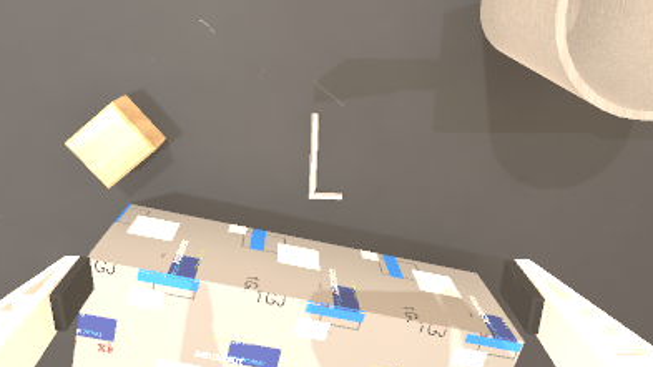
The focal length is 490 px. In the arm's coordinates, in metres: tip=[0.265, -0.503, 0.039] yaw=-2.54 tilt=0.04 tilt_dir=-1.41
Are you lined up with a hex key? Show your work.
Hex key: pixel (314, 165)
Spot straight below the gripper: (293, 129)
Error right in the picture ≈ 0.012 m
Error up in the picture ≈ -0.018 m
Picture right, in the arm's axes = (cos(yaw), sin(yaw)) = (cos(-2.54), sin(-2.54)) = (-0.824, -0.566)
Picture up, in the arm's axes = (-sin(yaw), cos(yaw)) = (0.566, -0.824)
Move = error right × picture right + error up × picture up = 0.012 × (-0.824, -0.566) + (-0.018) × (0.566, -0.824) = (-0.020, 0.008) m
Target = tip + move = (0.265, -0.503) + (-0.020, 0.008) = (0.245, -0.495) m
Distance to move = √((-0.020)² + 0.008²) = 0.022 m
Lined up (within 0.02 m)? 0.022 ≥ 0.02, so no
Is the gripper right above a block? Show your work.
Block: pixel (115, 140)
Spot straight below the gripper: (293, 129)
Error right in the picture ≈ -0.081 m
Error up in the picture ≈ 0.000 m
Picture right, in the arm's axes = (cos(yaw), sin(yaw)) = (cos(-2.54), sin(-2.54)) = (-0.824, -0.566)
Picture up, in the arm's axes = (-sin(yaw), cos(yaw)) = (0.566, -0.824)
Move = error right × picture right + error up × picture up = -0.081 × (-0.824, -0.566) + 0.000 × (0.566, -0.824) = (0.067, 0.046) m
Target = tip + move = (0.265, -0.503) + (0.067, 0.046) = (0.332, -0.457) m
Distance to move = √(0.067² + 0.046²) = 0.081 m
Lined up (within 0.02 m)? 0.081 ≥ 0.02, so no
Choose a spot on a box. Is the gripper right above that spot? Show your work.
Box: pixel (286, 354)
Spot straight below the gripper: (293, 129)
Error right in the picture ≈ -0.003 m
Error up in the picture ≈ -0.087 m
Picture right, in the arm's axes = (cos(yaw), sin(yaw)) = (cos(-2.54), sin(-2.54)) = (-0.824, -0.566)
Picture up, in the arm's axes = (-sin(yaw), cos(yaw)) = (0.566, -0.824)
Move = error right × picture right + error up × picture up = -0.003 × (-0.824, -0.566) + (-0.087) × (0.566, -0.824) = (-0.047, 0.073) m
Target = tip + move = (0.265, -0.503) + (-0.047, 0.073) = (0.218, -0.430) m
Distance to move = √((-0.047)² + 0.073²) = 0.087 m
Lined up (within 0.02 m)? 0.087 ≥ 0.02, so no
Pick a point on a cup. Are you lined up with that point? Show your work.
Cup: pixel (645, 2)
Spot straight below the gripper: (293, 129)
Error right in the picture ≈ 0.138 m
Error up in the picture ≈ 0.063 m
Picture right, in the arm's axes = (cos(yaw), sin(yaw)) = (cos(-2.54), sin(-2.54)) = (-0.824, -0.566)
Picture up, in the arm's axes = (-sin(yaw), cos(yaw)) = (0.566, -0.824)
Move = error right × picture right + error up × picture up = 0.138 × (-0.824, -0.566) + 0.063 × (0.566, -0.824) = (-0.078, -0.130) m
Target = tip + move = (0.265, -0.503) + (-0.078, -0.130) = (0.187, -0.633) m
Distance to move = √((-0.078)² + (-0.130)²) = 0.152 m
Lined up (within 0.02 m)? 0.152 ≥ 0.02, so no
